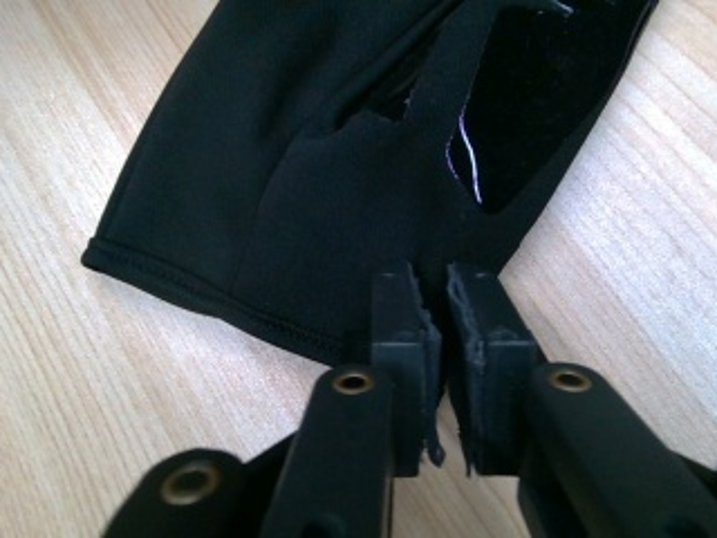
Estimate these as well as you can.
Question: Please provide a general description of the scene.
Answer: A black fabric item with a stitched hem and a glossy dark patch lies on a light surface. In the foreground, the dark jaws of a gripper extend towards the fabric.

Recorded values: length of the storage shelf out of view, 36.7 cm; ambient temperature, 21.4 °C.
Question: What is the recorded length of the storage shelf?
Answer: 36.7 cm

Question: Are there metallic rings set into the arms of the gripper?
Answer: Yes, brass-coloured rings are visible on the gripper's arms.

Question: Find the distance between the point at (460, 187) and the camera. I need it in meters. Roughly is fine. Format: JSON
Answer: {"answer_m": 0.10}

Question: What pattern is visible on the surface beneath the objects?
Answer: A streaked wood grain.

